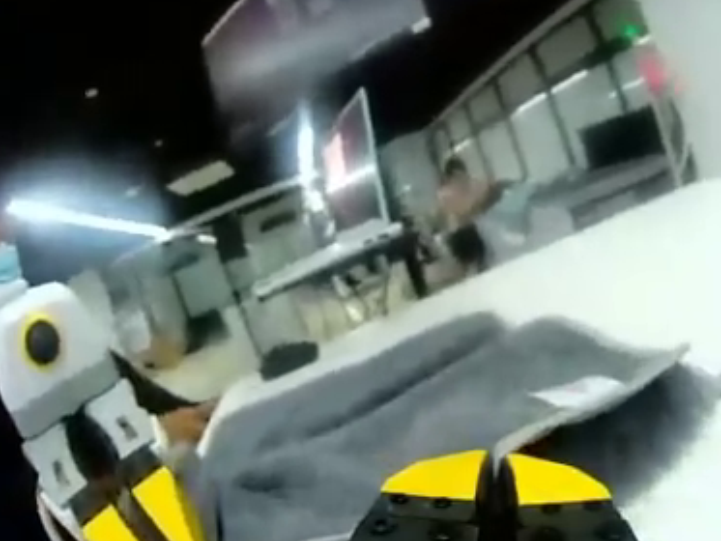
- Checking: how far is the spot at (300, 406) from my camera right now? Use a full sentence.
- The picture puts the spot at (300, 406) at a depth of 15.5 inches.
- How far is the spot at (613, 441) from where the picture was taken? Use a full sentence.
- In camera coordinates, the spot at (613, 441) has a depth of 6.3 inches.
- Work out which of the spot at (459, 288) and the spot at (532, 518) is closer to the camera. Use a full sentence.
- The nearer to the camera, of the spot at (459, 288) and the spot at (532, 518), is the spot at (532, 518).
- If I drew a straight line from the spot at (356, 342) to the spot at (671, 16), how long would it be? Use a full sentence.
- The segment joining the spot at (356, 342) and the spot at (671, 16) has a length of 114.2 inches.
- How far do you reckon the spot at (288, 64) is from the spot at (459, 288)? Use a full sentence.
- The distance of the spot at (288, 64) from the spot at (459, 288) is about 21.5 inches.
